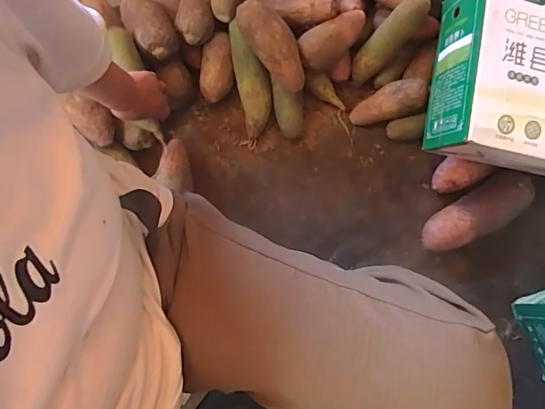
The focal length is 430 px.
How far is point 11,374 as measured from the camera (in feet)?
0.85

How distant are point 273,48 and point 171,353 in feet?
1.71

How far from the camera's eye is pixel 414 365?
29.5 cm

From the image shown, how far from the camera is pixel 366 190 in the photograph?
2.607 ft

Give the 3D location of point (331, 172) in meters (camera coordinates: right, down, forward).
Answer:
(0.114, -0.062, 0.811)

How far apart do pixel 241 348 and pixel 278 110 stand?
53.0 centimetres

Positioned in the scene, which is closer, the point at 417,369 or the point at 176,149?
the point at 417,369

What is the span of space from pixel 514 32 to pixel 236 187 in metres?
0.52

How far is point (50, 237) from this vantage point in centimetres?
25.6

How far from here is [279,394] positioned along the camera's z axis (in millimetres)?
375

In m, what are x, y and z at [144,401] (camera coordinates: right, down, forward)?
(-0.097, 0.153, 0.362)

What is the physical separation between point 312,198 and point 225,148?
0.19 meters

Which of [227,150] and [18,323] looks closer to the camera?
[18,323]

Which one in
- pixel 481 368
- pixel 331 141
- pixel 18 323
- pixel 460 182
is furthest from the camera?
pixel 331 141

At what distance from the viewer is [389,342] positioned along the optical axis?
0.999ft

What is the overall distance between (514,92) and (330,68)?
33.1 centimetres

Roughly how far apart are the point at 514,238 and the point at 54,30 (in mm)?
749

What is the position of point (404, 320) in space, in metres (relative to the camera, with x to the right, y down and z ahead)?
(0.097, 0.083, 0.312)

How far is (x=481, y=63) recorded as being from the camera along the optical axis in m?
0.57

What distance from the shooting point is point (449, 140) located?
62.4 cm

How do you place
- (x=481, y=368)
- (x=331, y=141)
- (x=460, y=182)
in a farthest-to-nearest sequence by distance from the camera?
(x=331, y=141)
(x=460, y=182)
(x=481, y=368)

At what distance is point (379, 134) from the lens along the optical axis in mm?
815

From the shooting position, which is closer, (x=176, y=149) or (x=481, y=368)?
(x=481, y=368)
